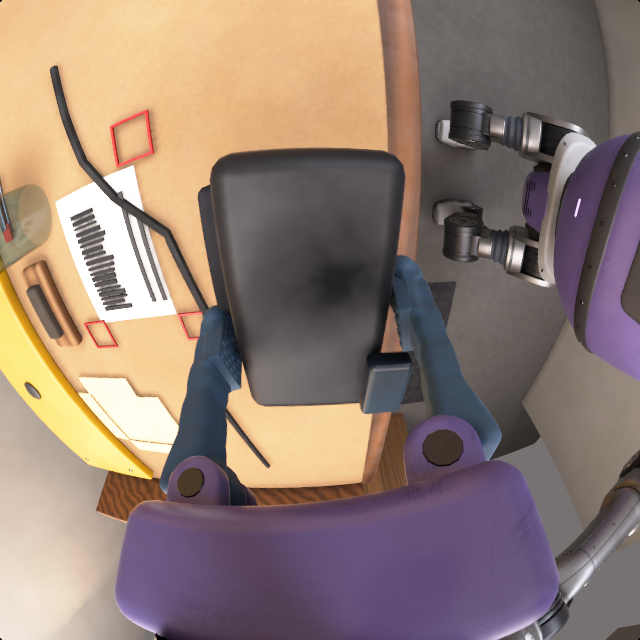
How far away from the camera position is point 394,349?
414mm

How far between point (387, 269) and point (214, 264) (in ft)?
0.235

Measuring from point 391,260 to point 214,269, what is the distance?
7.4cm

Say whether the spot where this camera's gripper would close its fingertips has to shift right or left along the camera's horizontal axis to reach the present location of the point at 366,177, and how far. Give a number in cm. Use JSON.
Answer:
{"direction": "right", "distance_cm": 1.9}

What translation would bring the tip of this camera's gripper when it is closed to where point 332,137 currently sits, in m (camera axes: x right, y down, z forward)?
(0.018, -0.172, 0.090)

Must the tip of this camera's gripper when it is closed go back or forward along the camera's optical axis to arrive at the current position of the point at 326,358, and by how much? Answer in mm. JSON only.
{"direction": "back", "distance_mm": 21}

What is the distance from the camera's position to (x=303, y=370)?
0.388 ft

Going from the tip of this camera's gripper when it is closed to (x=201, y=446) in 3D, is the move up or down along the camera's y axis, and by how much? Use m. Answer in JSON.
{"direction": "down", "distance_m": 0.047}

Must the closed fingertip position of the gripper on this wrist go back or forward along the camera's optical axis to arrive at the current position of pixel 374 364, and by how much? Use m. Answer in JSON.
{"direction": "back", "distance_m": 0.029}

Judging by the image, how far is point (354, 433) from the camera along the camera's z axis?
0.518 metres

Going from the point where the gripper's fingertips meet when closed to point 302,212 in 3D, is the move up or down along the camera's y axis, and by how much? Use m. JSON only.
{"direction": "up", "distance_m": 0.026}

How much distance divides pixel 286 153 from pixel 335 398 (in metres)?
0.109

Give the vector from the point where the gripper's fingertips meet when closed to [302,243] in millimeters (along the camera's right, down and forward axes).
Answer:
(0, -17, -51)

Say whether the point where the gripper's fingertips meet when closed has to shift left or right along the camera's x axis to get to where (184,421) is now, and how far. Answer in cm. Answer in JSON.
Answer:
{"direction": "left", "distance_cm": 4.1}

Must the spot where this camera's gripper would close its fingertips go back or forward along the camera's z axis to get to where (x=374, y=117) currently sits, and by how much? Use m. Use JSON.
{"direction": "forward", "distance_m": 0.077}

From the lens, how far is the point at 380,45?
0.539 feet

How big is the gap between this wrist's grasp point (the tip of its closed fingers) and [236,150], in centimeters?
20.1

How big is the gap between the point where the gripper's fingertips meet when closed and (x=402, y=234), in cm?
22.3

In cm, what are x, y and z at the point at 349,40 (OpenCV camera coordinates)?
(2.9, -27.0, 16.2)

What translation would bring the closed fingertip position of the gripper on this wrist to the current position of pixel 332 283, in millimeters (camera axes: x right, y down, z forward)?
(10, -5, -41)
